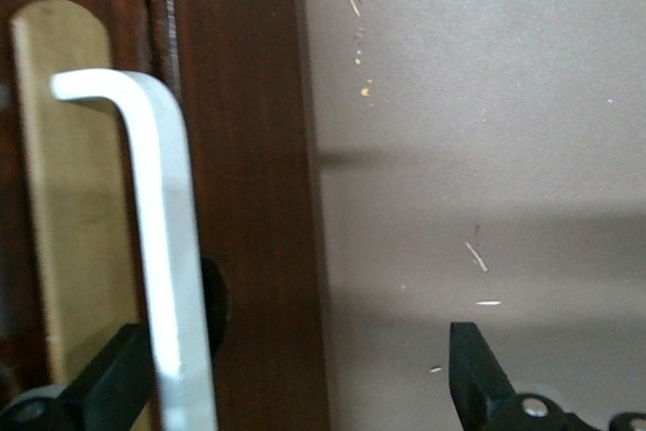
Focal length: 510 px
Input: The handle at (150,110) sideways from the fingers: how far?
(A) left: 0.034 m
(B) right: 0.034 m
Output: A
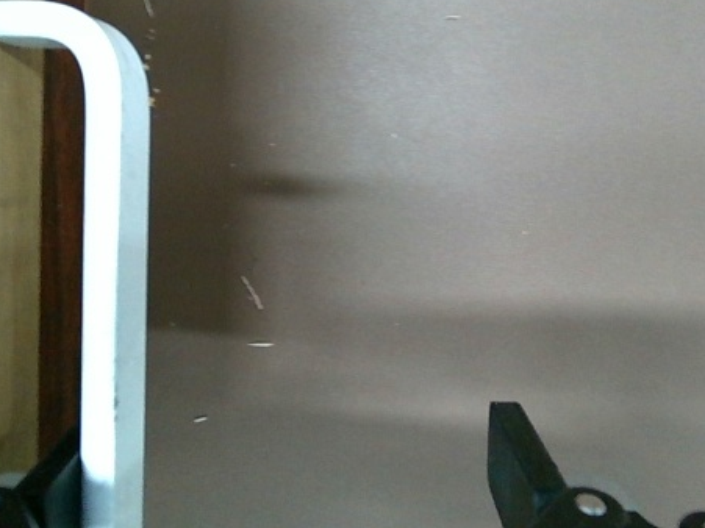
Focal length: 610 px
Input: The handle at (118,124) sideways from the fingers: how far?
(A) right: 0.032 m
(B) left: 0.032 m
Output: B
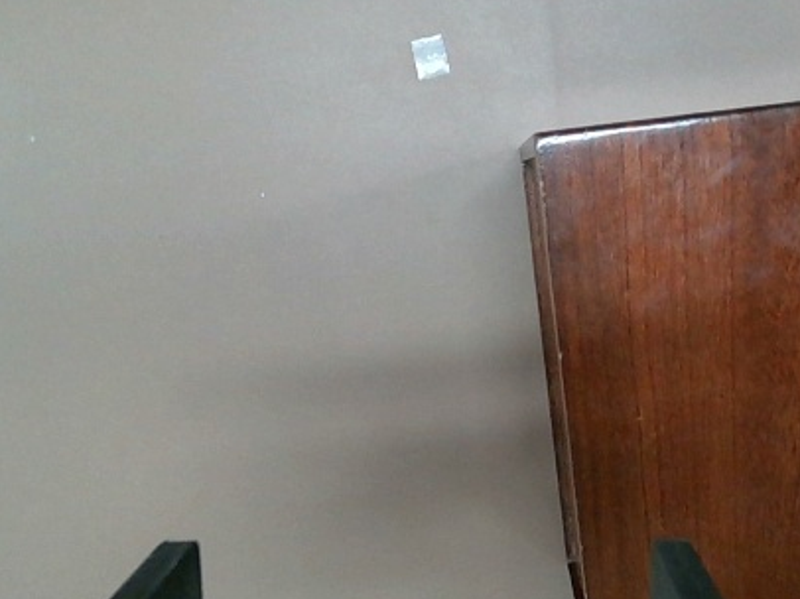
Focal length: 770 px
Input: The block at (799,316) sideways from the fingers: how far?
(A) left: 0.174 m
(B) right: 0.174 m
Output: B
